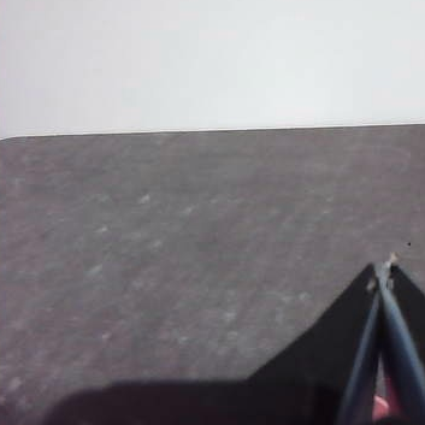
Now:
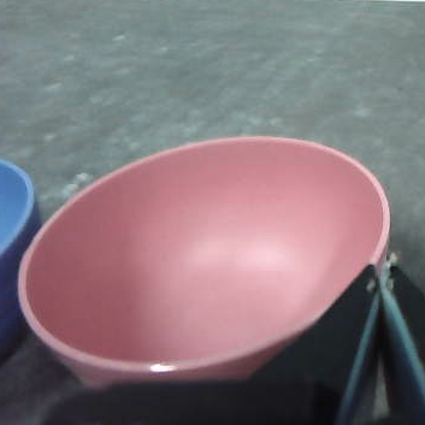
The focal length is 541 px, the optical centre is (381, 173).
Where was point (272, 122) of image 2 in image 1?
[302, 297]
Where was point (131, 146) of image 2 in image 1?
[181, 341]
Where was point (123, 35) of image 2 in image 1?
[148, 195]
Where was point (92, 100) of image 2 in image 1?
[134, 284]
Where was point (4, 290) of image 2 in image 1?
out of view
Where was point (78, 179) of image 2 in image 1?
hidden
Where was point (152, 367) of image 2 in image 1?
out of view
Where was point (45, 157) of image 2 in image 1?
[106, 362]
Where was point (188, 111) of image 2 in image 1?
[224, 291]
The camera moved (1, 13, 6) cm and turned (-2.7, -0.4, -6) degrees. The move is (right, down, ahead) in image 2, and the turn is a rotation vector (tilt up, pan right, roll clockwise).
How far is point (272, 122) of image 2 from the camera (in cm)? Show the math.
In image 1: (302, 297)
Lens distortion: small
With the camera's turn undone = (302, 297) rotated by (2.7, 0.4, 6) degrees = (295, 262)
Parallax in y = 262 - 122 = 140 px
Pixels from centre = 262 - 173 = 89 px
Depth = (focal length · move down - pixels from centre · move ahead) / parallax = (541 · 13 - 89 · 6) / 140 = (7033 - 534) / 140 = 6499 / 140 = 46.4 cm
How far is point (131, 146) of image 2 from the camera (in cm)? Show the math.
In image 1: (181, 341)
Lens distortion: small
With the camera's turn undone = (181, 341) rotated by (2.7, 0.4, 6) degrees = (173, 292)
Parallax in y = 292 - 146 = 146 px
Pixels from centre = 292 - 173 = 119 px
Depth = (focal length · move down - pixels from centre · move ahead) / parallax = (541 · 13 - 119 · 6) / 146 = (7033 - 714) / 146 = 6319 / 146 = 43.3 cm
